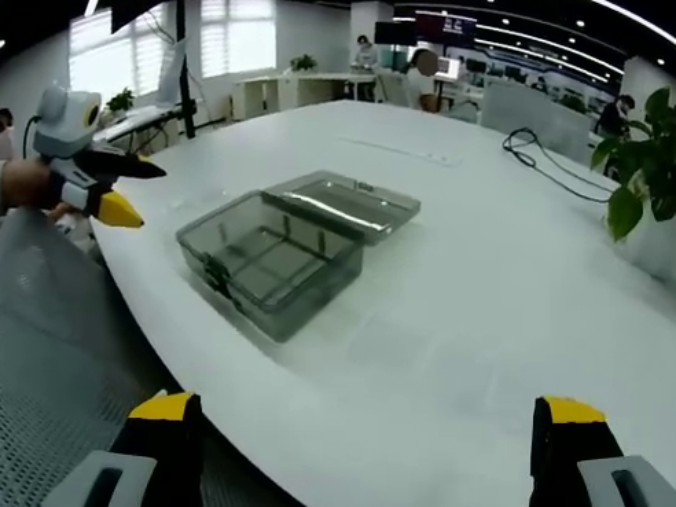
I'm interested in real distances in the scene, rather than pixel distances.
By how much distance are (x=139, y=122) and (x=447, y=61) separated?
104.79 inches

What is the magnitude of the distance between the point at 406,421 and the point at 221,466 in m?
0.128

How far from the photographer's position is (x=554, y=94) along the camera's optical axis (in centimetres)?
391.8

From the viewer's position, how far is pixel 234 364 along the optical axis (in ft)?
0.664

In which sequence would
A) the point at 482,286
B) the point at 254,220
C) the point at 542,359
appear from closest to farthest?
1. the point at 542,359
2. the point at 482,286
3. the point at 254,220

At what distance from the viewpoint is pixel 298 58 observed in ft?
11.920

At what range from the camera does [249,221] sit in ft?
1.107

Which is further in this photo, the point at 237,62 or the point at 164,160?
the point at 237,62

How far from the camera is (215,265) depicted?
22.7 cm

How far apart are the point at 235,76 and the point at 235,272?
5.188 metres

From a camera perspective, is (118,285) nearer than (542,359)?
No

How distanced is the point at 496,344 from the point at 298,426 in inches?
6.70

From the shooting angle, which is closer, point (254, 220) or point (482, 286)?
point (482, 286)

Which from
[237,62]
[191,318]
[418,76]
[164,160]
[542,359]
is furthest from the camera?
[237,62]

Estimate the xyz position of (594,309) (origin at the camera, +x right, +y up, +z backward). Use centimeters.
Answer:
(28.6, -6.0, -22.7)

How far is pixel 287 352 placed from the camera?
21.3 cm

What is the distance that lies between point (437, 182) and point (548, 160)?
54.1cm

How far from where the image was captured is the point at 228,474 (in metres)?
0.137

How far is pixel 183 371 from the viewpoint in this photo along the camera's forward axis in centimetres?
19.4

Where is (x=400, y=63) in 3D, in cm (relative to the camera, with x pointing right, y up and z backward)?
(73.7, 248.0, -313.0)

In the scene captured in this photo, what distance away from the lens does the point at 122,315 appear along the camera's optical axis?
0.241 m

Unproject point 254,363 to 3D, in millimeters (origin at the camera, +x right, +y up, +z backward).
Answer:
(-65, -82, -205)

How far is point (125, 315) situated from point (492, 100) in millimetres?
1252
